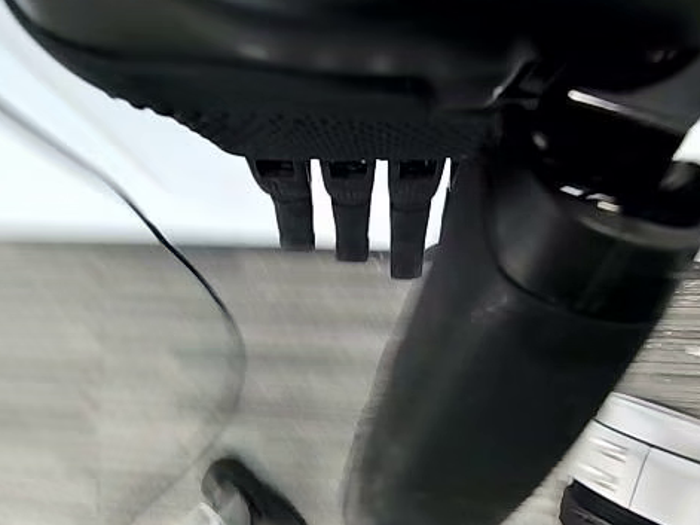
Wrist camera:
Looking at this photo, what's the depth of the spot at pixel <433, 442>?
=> 7.1 cm
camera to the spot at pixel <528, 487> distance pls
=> 7.5 cm
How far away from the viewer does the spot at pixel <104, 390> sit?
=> 63.2 cm
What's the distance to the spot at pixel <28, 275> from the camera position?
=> 66.5 cm
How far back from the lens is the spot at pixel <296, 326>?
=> 59.7 cm
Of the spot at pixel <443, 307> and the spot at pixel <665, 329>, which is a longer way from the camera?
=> the spot at pixel <665, 329>
